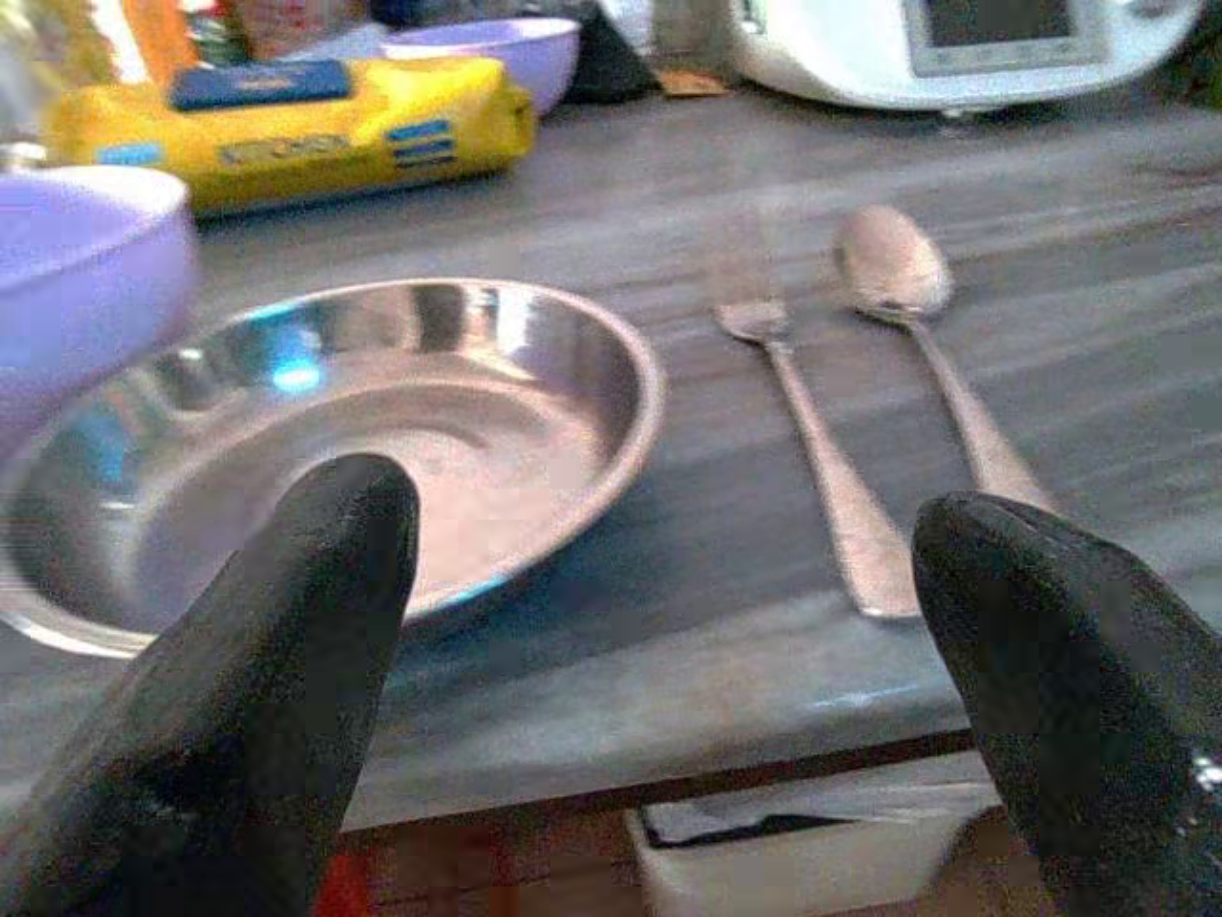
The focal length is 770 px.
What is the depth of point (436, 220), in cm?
42.1
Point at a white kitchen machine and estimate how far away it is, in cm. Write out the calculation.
Location: (936, 56)
Edges: (732, 55), (1169, 55)
Size in pixels = 1169 - 732 = 437 px
Physical size ≈ 28.7 cm
Depth = focal length * physical size / size in pixels = 770 * 28.7 / 437 = 50.6 cm
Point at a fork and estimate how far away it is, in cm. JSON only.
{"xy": [867, 543], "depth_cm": 19.6}
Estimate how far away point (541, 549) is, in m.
0.160
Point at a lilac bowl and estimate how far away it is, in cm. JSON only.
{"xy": [537, 48], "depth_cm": 53.7}
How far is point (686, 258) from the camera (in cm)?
35.2
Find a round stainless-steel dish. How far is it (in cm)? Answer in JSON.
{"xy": [516, 396], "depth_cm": 25.5}
